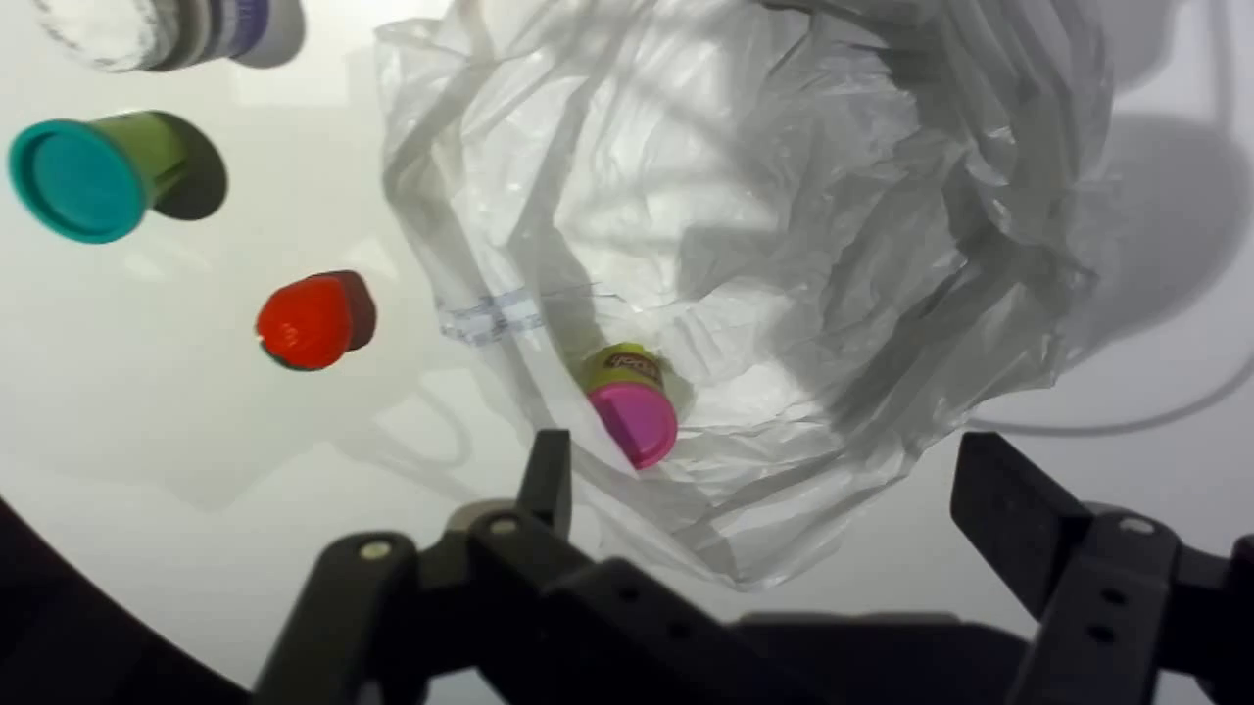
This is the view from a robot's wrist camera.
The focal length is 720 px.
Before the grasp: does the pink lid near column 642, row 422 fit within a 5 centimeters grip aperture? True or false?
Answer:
true
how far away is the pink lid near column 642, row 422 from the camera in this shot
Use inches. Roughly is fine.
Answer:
14 inches
